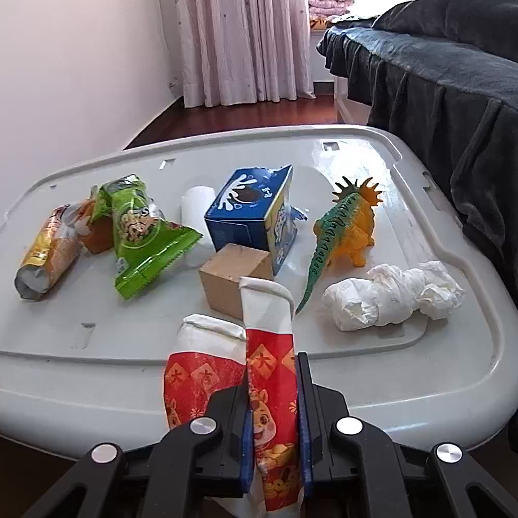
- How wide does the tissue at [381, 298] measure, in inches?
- roughly 1.4 inches
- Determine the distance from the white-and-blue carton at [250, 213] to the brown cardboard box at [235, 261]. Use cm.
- roughly 3.6 centimetres
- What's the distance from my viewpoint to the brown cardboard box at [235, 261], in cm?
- roughly 20.8 centimetres
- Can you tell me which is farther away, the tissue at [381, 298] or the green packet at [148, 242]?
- the green packet
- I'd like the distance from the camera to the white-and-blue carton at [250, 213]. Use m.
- roughly 0.216 metres
